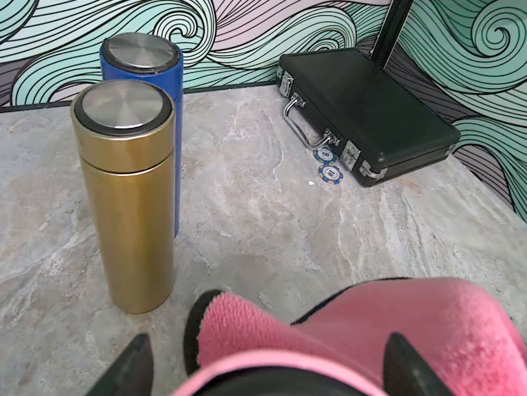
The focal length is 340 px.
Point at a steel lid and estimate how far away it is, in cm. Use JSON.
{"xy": [138, 52], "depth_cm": 26.8}
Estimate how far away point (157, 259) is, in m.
0.30
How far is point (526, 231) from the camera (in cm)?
54.7
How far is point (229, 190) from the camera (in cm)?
48.7
